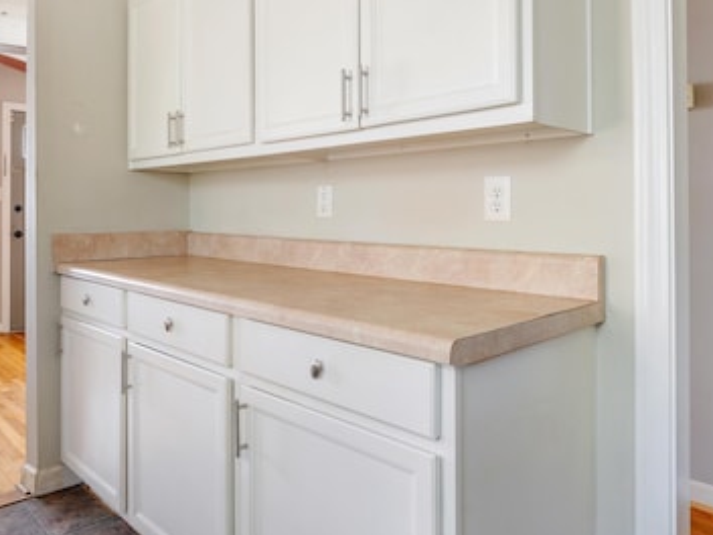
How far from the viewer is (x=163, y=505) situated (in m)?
1.81

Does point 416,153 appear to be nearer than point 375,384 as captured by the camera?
No

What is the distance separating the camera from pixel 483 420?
1.15 metres

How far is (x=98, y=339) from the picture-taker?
2.06 meters

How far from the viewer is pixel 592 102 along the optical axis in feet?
4.76

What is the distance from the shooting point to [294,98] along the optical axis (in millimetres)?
1758

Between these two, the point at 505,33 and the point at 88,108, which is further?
the point at 88,108

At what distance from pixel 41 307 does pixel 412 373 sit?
179cm

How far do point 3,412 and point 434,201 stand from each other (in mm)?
2723

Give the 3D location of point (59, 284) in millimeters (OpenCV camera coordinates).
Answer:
(-1220, 70, 2299)

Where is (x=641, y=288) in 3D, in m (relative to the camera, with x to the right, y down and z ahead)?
(0.64, 0.04, 1.45)

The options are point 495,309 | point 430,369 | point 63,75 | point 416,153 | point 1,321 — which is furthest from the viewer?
point 1,321

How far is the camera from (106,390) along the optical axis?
203 cm

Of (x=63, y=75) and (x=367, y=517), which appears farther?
(x=63, y=75)

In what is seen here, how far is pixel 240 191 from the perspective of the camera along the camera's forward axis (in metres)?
2.45

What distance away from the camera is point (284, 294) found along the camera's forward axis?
5.04ft

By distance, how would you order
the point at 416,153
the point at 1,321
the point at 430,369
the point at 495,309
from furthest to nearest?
the point at 1,321
the point at 416,153
the point at 495,309
the point at 430,369

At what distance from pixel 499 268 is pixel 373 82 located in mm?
602

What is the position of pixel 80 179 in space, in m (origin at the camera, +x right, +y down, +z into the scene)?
(-1.17, -0.37, 2.34)

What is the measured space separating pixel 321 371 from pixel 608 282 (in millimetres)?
738

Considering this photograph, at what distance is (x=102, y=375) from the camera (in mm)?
2050

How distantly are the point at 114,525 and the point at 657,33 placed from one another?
2.25 metres

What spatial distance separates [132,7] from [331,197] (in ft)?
4.21
